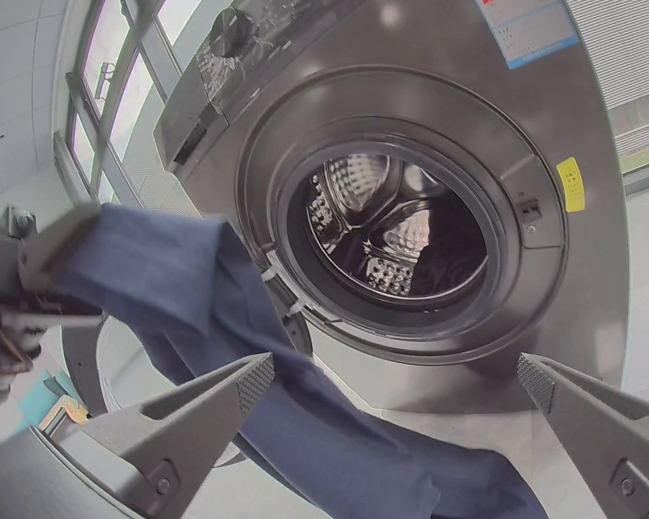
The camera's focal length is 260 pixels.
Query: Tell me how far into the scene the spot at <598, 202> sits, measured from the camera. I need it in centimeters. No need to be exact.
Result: Roughly 16 centimeters.
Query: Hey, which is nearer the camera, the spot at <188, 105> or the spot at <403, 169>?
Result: I'd say the spot at <188, 105>.
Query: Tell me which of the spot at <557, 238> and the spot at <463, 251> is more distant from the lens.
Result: The spot at <463, 251> is further away.
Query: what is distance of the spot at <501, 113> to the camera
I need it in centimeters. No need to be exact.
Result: It's about 17 centimeters away.
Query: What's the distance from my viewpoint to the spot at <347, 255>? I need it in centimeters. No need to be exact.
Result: Its depth is about 61 centimeters.
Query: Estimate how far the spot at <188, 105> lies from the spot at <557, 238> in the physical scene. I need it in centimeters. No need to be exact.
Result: It comes to 49 centimeters.
